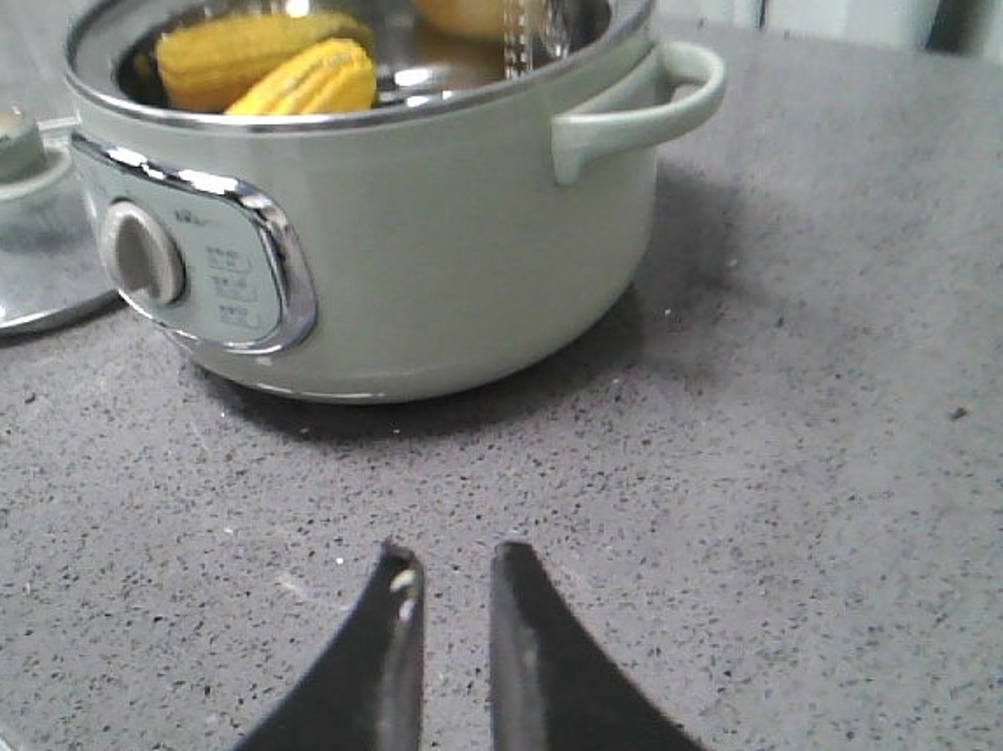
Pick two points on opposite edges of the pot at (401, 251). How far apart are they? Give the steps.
Physical size: about 22.1 cm
Edges: (84, 187), (653, 187)
Size in the image = 653 - 84 = 569 px
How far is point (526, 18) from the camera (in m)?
0.395
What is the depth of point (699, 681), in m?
0.260
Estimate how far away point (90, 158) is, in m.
0.315
